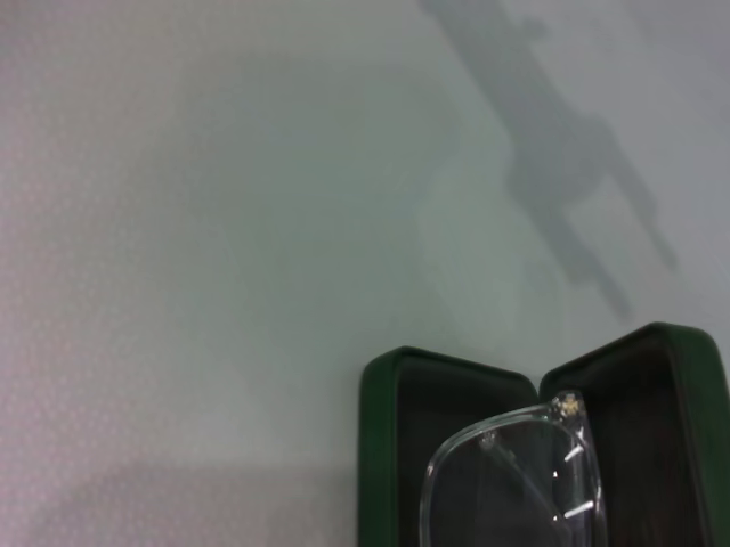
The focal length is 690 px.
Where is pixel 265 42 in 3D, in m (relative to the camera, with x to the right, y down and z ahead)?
(-0.035, -0.075, 0.224)

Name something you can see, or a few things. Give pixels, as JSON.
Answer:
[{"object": "open green glasses case", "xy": [394, 434]}, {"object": "clear glasses", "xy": [512, 484]}]

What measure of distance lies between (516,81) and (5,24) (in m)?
0.21

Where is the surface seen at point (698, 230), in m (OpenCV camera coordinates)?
(0.171, -0.024, 0.365)

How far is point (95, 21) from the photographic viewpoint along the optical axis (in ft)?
0.62

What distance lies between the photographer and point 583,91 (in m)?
0.35

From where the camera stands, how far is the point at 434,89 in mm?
272

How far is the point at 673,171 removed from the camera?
374 millimetres

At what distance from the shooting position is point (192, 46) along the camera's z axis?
20.5 centimetres

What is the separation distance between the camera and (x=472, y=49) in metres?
0.30

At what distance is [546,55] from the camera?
337 mm

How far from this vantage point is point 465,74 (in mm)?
290
